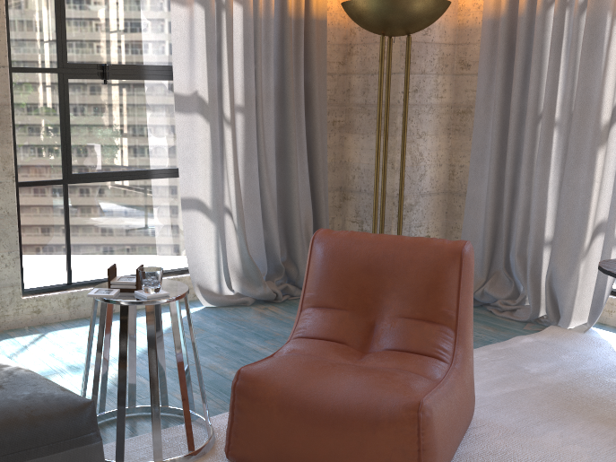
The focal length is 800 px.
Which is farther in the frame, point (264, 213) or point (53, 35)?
point (264, 213)

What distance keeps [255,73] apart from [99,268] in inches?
60.8

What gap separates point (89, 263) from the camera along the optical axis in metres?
4.71

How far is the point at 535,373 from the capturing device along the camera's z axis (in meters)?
3.89

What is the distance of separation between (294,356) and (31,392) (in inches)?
38.0

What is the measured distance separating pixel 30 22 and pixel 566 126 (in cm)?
304

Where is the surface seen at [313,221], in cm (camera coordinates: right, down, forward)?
(3, -7, 538)

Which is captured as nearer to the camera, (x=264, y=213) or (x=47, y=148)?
(x=47, y=148)

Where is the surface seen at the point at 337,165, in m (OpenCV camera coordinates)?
(0.21, -0.46, 5.72)

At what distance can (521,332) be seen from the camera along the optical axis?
461 cm

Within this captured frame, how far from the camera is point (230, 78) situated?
15.7ft

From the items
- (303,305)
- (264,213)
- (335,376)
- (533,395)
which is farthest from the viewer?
(264,213)

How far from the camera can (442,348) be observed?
303 cm

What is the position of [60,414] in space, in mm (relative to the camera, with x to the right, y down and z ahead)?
(-775, 572, 2419)

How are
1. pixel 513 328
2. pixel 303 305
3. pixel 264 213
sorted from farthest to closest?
pixel 264 213, pixel 513 328, pixel 303 305

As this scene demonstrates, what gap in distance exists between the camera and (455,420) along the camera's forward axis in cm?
285

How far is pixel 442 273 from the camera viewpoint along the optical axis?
10.2ft

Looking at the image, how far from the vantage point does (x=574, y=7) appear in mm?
4636

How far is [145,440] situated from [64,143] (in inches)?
84.0

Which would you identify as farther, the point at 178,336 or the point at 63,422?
the point at 178,336

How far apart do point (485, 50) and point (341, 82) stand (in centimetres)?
101

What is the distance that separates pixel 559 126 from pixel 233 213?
77.3 inches

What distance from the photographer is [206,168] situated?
4848 millimetres
